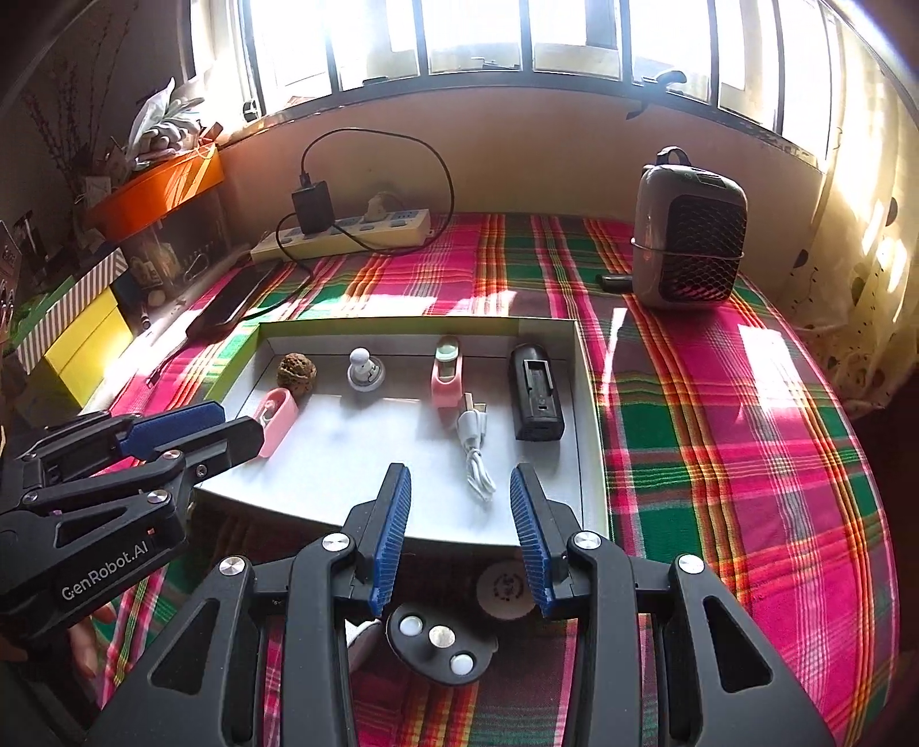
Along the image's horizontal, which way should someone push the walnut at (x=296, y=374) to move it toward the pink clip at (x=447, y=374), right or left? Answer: right
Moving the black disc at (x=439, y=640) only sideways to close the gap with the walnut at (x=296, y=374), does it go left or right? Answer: left
